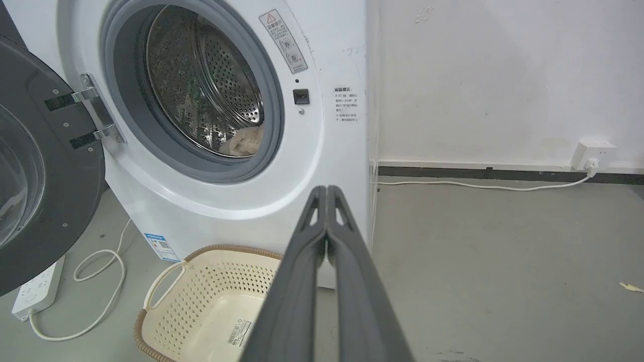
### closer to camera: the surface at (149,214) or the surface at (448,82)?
the surface at (149,214)

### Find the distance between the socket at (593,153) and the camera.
74 cm

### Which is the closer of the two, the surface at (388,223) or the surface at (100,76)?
the surface at (100,76)

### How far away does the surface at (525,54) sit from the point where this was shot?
67 cm

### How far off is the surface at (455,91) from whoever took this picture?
77 cm

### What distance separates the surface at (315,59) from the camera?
31 cm

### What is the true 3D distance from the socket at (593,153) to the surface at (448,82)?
52 cm

